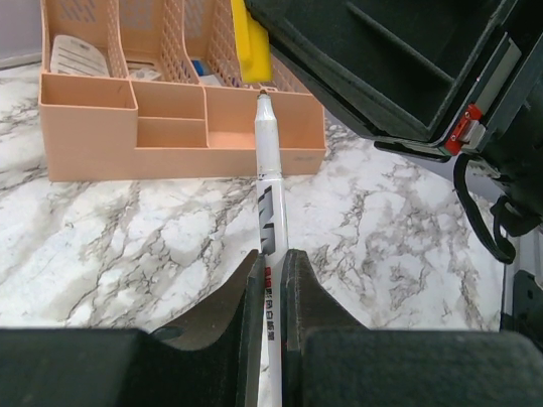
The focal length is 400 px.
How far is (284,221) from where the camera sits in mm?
140

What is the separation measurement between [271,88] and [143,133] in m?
0.26

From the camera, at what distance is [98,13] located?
60.9 centimetres

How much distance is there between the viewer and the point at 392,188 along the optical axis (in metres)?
0.57

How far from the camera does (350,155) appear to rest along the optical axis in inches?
24.24

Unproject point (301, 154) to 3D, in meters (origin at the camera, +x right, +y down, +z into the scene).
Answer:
(0.040, -0.064, 0.522)

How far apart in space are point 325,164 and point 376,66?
17.20 inches

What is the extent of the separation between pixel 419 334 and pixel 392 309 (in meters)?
0.39

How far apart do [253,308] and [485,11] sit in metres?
0.14

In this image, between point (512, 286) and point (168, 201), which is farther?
point (512, 286)

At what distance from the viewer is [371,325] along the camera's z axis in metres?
0.37

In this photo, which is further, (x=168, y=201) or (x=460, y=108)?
(x=168, y=201)

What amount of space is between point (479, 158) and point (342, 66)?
0.312 ft

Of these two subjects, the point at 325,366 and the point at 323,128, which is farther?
the point at 323,128

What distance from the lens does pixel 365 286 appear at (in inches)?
16.17

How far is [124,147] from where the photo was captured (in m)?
0.42

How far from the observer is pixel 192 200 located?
0.45 meters

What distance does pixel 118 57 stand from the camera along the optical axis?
1.700 ft

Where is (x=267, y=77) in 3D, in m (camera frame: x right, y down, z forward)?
(-0.001, -0.044, 0.139)

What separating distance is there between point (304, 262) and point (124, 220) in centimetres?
31.5

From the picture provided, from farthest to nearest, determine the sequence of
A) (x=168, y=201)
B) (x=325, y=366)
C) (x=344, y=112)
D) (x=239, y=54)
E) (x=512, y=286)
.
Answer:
(x=512, y=286) > (x=168, y=201) > (x=344, y=112) > (x=239, y=54) > (x=325, y=366)

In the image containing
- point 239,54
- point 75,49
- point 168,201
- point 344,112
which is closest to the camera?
point 239,54

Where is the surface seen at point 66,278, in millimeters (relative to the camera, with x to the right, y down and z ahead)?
(-170, 62, 335)
